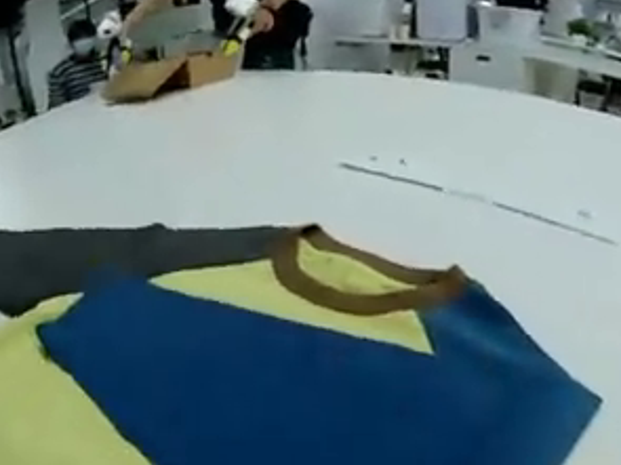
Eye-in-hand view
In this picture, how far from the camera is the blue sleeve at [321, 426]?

around 180 mm

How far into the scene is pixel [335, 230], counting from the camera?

around 358 mm

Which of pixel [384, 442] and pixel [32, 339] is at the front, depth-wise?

pixel [384, 442]

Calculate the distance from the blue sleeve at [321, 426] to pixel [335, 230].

around 198 mm

